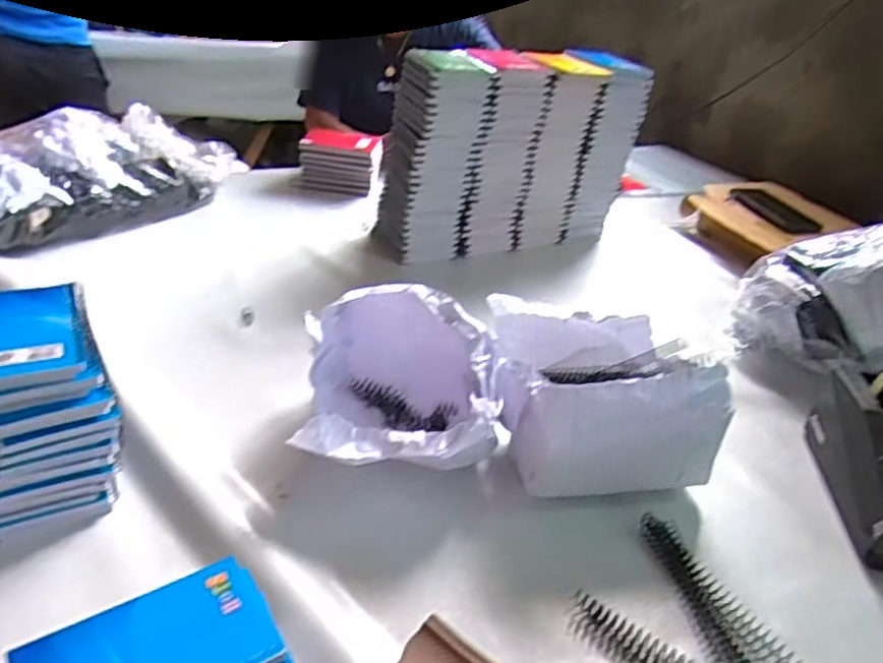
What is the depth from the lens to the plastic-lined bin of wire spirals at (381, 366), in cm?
64.0
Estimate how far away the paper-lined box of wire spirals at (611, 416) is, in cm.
66.4
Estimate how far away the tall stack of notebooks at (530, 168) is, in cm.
106.0
